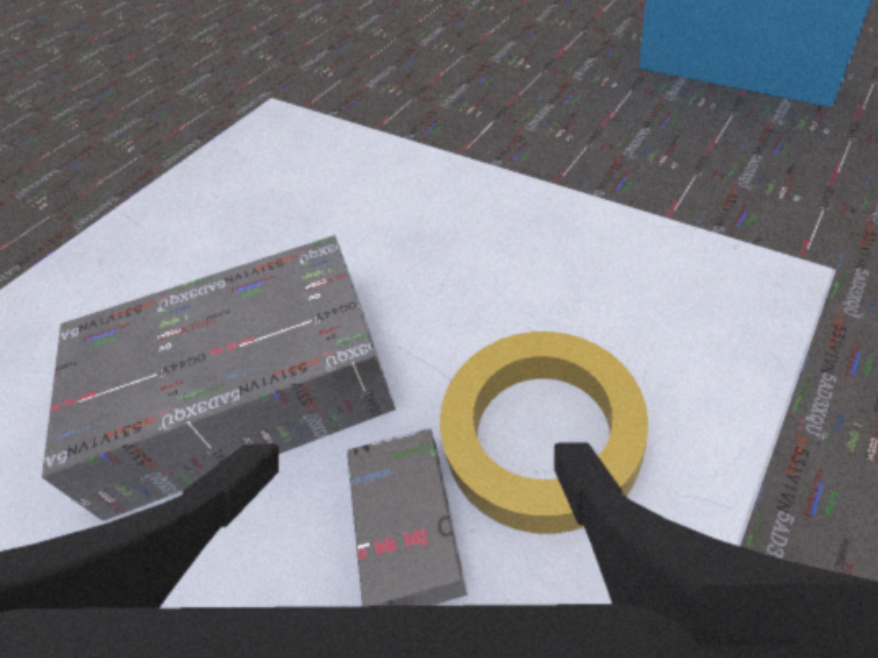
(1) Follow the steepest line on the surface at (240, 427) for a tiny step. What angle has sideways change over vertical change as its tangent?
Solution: 0 deg
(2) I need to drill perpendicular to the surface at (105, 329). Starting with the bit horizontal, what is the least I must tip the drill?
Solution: 90 deg
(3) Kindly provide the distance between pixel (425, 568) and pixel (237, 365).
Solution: 148 millimetres
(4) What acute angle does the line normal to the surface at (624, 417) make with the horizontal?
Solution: 90 deg
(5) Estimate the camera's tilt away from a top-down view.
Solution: 39 deg
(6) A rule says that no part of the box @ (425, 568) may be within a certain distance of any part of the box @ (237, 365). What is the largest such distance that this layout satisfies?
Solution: 26 millimetres
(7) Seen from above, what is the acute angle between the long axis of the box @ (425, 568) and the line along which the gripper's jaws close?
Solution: 77 deg
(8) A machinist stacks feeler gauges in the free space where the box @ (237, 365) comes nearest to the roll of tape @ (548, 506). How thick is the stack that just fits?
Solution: 34 millimetres
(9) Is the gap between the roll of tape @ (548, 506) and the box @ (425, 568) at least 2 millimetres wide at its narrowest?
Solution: Yes
